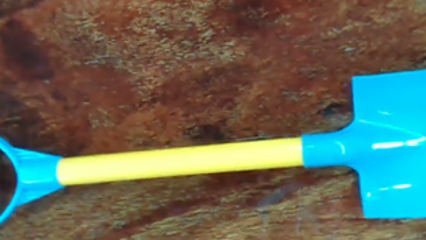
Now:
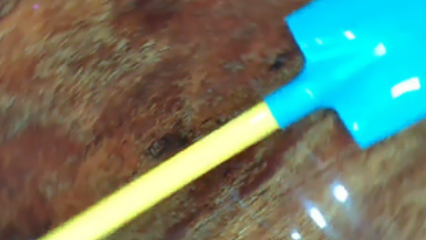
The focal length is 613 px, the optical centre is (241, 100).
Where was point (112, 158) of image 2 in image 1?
[156, 122]
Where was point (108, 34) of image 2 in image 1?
[200, 20]
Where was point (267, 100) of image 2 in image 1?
[303, 137]
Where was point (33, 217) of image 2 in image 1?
[73, 136]
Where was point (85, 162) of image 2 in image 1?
[133, 114]
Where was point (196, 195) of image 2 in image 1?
[208, 186]
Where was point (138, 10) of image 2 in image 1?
[233, 12]
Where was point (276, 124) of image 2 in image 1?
[302, 161]
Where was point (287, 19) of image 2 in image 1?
[354, 78]
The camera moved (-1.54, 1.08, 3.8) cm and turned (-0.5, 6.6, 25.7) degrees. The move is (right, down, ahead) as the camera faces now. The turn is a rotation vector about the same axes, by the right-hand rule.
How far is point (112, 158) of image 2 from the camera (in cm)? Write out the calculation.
Match in image 1: (156, 122)
Lens distortion: small
With the camera's turn undone = (156, 122) rotated by (0.5, -6.6, -25.7) degrees = (102, 168)
Parallax in x = 102 - 112 = -10 px
Pixels from centre = 102 - 241 = -139 px
Depth = (focal length * move right - pixels from centre * move ahead) / parallax = (613 * (-1.54) - (-139) * 3.8) / (-10) = (-944.02 - (-528.2)) / (-10) = -415.82 / (-10) = 41.6 cm
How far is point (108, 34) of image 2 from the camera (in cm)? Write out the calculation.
Match in image 1: (200, 20)
Lens distortion: small
With the camera's turn undone = (200, 20) rotated by (0.5, -6.6, -25.7) degrees = (98, 55)
Parallax in y = 55 - 34 = 21 px
Pixels from centre = 55 - 100 = -45 px
Depth = (focal length * move down - pixels from centre * move ahead) / parallax = (613 * 1.08 - (-45) * 3.8) / 21 = (662.04 - (-171)) / 21 = 833.04 / 21 = 39.7 cm
